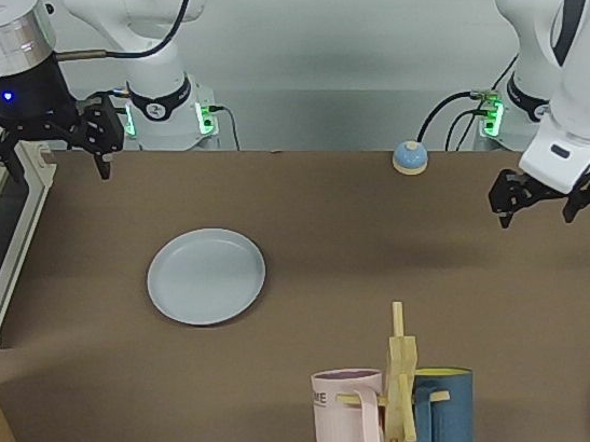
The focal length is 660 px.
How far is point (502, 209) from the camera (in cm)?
86.2
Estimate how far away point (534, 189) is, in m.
0.836
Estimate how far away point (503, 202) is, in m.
0.849
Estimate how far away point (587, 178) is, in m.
0.792
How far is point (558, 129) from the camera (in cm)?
72.8
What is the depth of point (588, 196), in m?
0.881
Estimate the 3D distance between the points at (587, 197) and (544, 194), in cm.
8.5
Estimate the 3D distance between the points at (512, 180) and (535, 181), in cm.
2.8
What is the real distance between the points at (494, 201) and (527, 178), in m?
0.055
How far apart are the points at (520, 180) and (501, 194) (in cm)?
3.0
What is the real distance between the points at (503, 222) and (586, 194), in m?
0.115
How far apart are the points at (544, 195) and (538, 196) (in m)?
0.007
